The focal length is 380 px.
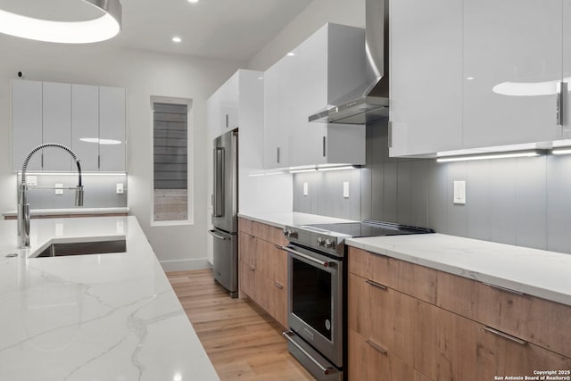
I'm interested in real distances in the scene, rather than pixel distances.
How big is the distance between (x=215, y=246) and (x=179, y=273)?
999mm

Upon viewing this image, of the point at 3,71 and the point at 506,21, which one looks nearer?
the point at 506,21

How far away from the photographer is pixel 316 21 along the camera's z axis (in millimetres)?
3760

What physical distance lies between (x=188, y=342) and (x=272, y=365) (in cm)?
199

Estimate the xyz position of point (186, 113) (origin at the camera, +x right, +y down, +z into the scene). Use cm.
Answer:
(-145, -113, 563)

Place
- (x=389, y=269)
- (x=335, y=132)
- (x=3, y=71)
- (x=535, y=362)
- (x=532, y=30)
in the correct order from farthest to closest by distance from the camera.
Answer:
1. (x=3, y=71)
2. (x=335, y=132)
3. (x=389, y=269)
4. (x=532, y=30)
5. (x=535, y=362)

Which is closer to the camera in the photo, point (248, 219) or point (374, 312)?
point (374, 312)

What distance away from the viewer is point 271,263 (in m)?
3.19

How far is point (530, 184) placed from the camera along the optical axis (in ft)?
5.78

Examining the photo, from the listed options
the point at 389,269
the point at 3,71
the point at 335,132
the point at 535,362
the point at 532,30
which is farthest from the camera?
the point at 3,71

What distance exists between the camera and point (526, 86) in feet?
4.65

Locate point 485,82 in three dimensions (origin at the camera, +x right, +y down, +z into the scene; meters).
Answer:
(0.83, -0.45, 1.58)

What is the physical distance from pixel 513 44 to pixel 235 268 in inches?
129

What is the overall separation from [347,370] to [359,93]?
1.72m

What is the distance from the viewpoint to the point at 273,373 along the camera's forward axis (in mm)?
2455

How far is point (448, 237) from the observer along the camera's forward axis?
210cm

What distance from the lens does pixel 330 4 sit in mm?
3484

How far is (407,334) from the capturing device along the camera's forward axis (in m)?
1.67

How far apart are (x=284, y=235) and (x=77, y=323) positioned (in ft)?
6.69

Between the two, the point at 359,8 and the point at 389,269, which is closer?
the point at 389,269

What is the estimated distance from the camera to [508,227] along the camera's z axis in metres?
1.85

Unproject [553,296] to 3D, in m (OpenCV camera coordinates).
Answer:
(0.76, 0.30, 1.09)

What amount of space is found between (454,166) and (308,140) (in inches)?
46.2
